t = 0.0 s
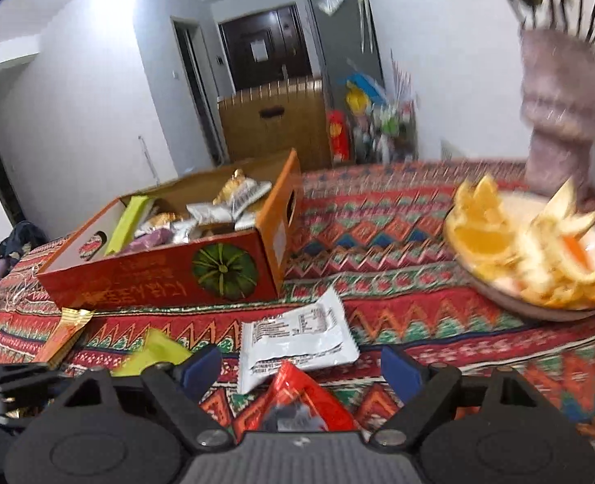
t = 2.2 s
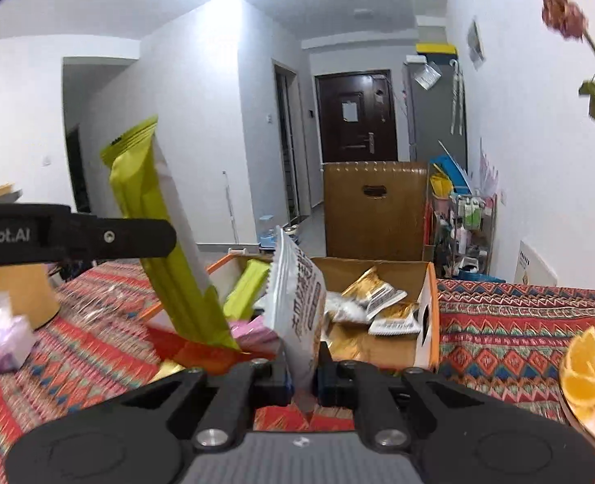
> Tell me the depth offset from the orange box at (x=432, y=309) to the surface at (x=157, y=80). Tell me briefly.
Something like 243.0 cm.
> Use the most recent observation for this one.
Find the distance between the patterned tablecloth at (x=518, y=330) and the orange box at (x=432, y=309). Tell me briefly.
Roughly 17.0 cm in a straight line.
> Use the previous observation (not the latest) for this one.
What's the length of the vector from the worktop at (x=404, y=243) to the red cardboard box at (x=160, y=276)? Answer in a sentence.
They're about 22.8 cm apart.
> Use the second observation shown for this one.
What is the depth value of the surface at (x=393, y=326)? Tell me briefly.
About 35.4 cm from the camera.
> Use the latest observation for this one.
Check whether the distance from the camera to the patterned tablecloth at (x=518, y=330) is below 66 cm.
Yep.
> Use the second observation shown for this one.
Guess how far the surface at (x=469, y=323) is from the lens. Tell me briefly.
Close to 35.3 cm.
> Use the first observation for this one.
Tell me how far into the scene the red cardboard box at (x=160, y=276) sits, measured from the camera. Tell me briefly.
Estimated at 24.6 cm.
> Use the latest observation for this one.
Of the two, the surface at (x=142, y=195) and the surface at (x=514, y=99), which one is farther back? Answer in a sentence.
The surface at (x=514, y=99) is more distant.
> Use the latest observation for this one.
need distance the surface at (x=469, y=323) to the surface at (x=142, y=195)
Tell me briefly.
About 40.0 cm.
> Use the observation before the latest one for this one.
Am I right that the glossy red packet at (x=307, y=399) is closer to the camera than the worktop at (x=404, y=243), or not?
Yep.
